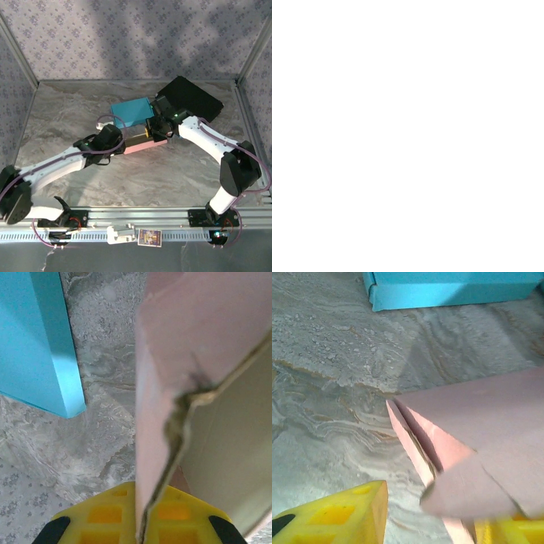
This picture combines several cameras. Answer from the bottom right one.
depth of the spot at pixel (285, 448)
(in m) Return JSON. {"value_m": 0.185}
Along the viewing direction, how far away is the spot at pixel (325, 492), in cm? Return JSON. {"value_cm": 18.6}
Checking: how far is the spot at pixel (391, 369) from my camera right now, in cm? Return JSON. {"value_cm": 21.5}
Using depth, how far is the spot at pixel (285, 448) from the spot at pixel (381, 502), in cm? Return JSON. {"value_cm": 13.4}
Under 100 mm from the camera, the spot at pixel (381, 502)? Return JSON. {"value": true}
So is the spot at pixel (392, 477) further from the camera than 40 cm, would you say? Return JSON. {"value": false}
